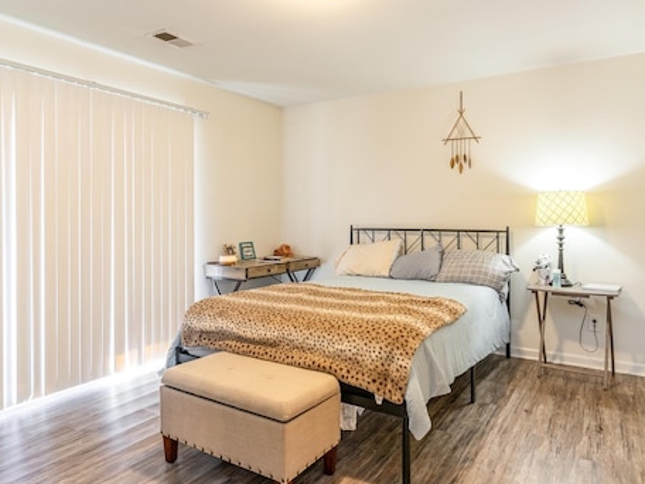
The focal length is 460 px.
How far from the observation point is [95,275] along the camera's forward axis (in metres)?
3.54

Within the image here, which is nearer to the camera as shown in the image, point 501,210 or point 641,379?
point 641,379

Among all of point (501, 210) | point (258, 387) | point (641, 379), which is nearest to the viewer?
point (258, 387)

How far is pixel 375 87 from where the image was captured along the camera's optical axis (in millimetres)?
4369

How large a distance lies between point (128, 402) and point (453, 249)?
9.37 feet

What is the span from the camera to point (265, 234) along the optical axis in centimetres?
514

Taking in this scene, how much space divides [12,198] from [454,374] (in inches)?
115

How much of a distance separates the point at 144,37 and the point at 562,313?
383 centimetres

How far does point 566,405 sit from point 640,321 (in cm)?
106

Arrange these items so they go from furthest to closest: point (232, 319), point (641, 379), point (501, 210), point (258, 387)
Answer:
1. point (501, 210)
2. point (641, 379)
3. point (232, 319)
4. point (258, 387)

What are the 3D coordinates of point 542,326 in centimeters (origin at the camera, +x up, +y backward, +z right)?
(-66, -352, 174)

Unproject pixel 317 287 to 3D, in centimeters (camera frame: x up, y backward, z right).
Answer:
(-33, -336, -3)

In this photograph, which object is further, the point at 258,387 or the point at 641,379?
the point at 641,379

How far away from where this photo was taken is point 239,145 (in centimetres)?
477

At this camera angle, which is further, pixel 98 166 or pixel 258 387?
pixel 98 166

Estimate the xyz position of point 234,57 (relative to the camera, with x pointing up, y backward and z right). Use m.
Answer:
(1.46, -3.61, -0.69)

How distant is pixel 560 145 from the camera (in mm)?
3635

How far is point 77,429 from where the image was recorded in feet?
9.37

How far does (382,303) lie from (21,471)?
2.00m

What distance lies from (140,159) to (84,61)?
31.3 inches

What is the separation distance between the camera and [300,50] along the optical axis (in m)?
3.41

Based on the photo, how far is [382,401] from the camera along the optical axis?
2.16 metres

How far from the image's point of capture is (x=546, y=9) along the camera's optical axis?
8.57 ft
